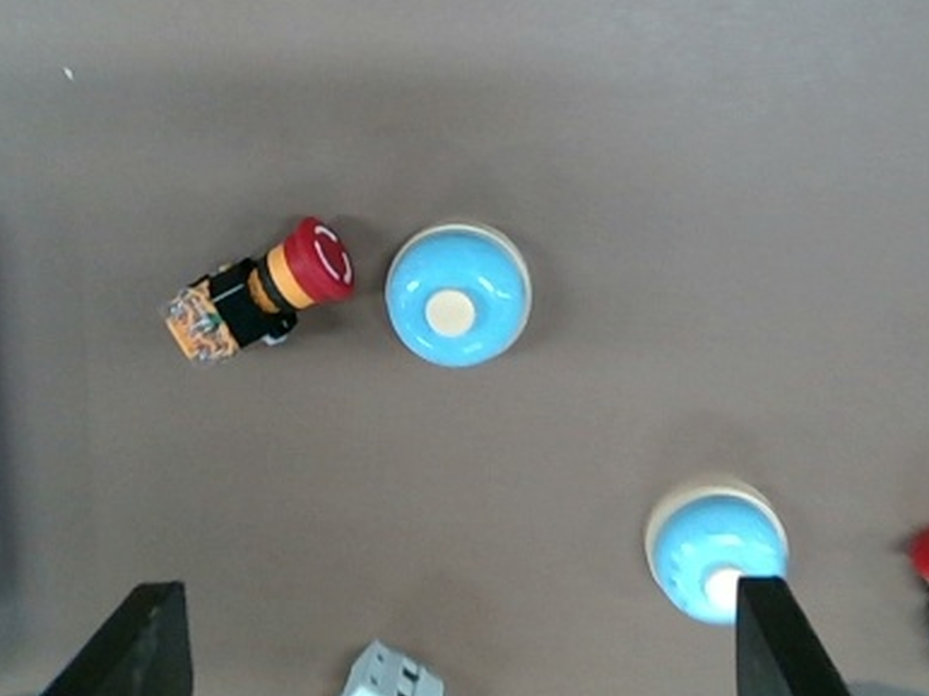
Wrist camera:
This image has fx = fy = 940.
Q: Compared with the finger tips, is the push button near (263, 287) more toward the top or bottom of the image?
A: Top.
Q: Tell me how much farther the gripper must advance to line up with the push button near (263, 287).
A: 236 mm.
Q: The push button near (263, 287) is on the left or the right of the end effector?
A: Left.
